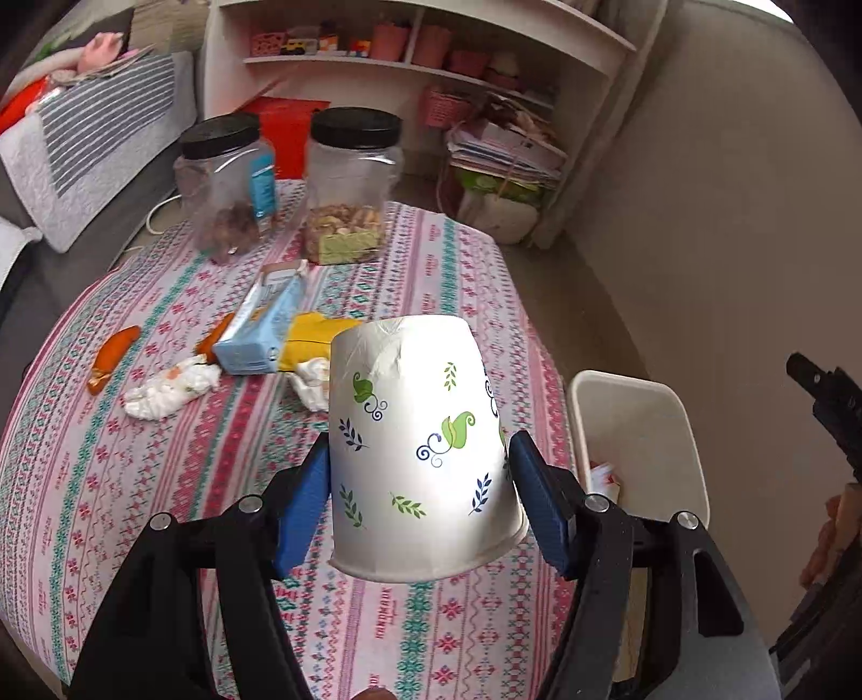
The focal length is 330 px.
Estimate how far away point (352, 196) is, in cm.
30.3
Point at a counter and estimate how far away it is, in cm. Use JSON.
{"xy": [162, 474], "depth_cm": 19.1}
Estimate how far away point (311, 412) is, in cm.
26.2
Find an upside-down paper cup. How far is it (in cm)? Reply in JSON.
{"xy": [421, 458], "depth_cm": 9.3}
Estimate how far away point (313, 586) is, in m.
0.182
